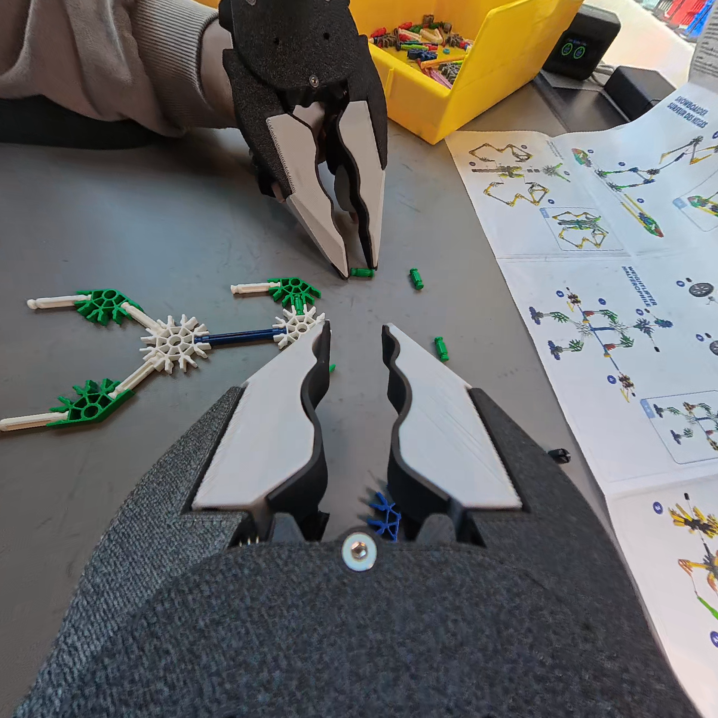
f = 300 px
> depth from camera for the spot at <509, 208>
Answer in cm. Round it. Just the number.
29
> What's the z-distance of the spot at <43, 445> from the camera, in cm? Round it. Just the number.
15
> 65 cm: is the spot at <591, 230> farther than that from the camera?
No.
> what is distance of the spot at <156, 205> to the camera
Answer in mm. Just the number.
232
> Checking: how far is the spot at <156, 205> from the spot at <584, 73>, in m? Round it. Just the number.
0.60
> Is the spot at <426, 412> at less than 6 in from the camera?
Yes.
